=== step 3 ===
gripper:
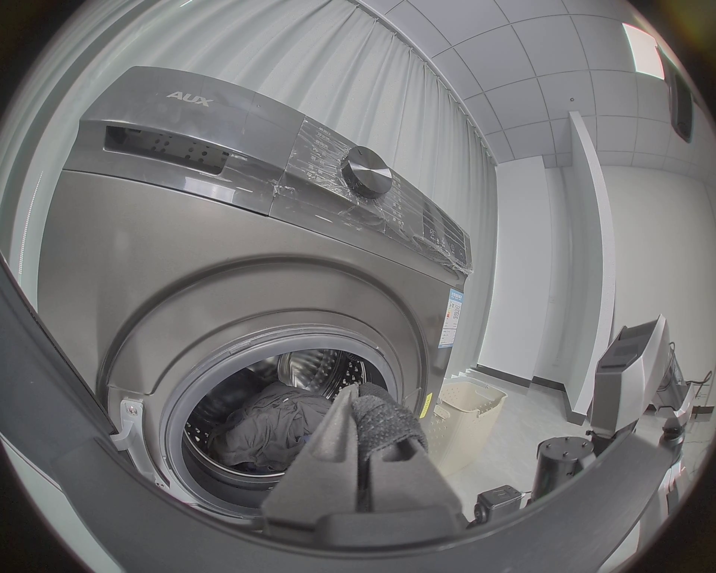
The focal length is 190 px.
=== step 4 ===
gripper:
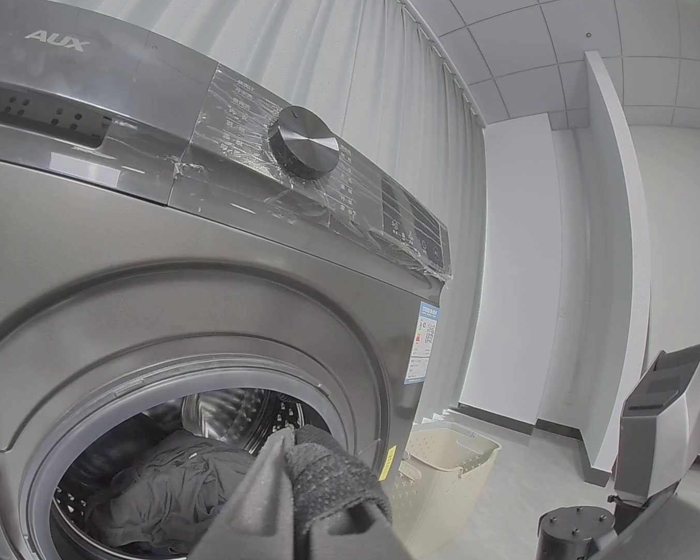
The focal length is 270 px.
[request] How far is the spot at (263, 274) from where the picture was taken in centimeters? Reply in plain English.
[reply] I'd say 18.4 cm.
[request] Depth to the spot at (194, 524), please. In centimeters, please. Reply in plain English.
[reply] I'd estimate 21.8 cm.
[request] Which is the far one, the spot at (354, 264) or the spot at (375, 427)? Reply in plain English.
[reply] That would be the spot at (375, 427).
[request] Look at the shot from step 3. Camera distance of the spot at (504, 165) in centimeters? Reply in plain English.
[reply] 221.2 cm or so.
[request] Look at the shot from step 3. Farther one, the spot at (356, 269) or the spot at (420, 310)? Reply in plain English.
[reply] The spot at (420, 310) sits farther back.
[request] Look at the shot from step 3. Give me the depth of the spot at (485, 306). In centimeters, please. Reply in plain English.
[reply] Somewhere near 213.4 cm.
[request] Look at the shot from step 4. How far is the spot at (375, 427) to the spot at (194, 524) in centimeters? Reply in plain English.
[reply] About 26.4 cm, straight-line.
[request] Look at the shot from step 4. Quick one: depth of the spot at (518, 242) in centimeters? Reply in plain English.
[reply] About 241.3 cm from the camera.
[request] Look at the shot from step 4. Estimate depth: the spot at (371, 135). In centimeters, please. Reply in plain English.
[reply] Somewhere near 116.6 cm.
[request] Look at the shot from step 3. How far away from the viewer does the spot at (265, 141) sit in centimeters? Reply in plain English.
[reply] About 12.9 cm from the camera.
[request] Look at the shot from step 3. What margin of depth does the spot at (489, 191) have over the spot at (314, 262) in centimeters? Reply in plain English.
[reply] It's 186.0 cm deeper.
